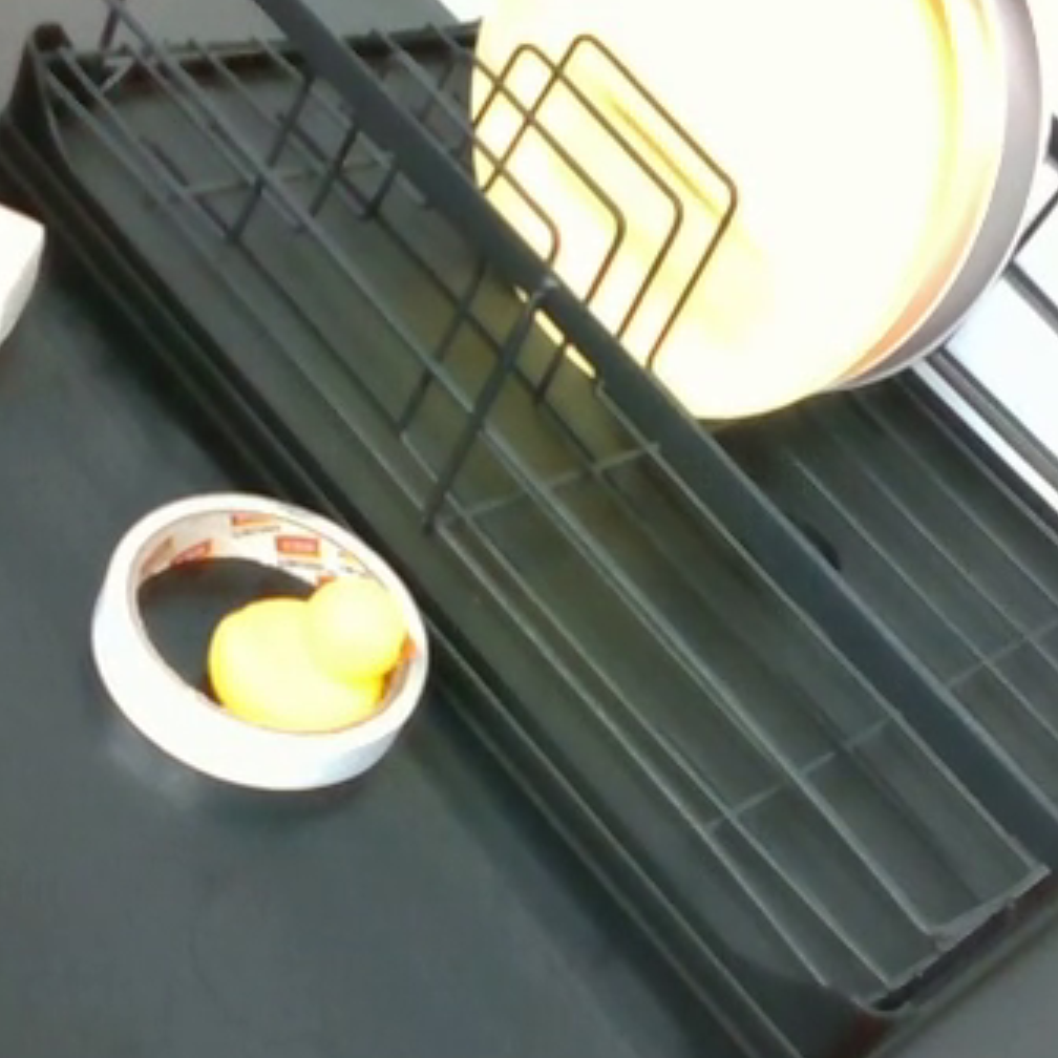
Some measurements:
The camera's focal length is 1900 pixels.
Edge to edge, how wide is the yellow duck in metres? Tell me briefly. -> About 0.054 m, judging by the image.
In the actual world, the rack at (744, 653) is how far from the yellow duck at (297, 665) in metres? Tell me briefly. -> Around 0.172 m, point to point.
I'd like to know which is nearer the camera: the rack or the yellow duck. Answer in a sentence. -> The yellow duck is closest.
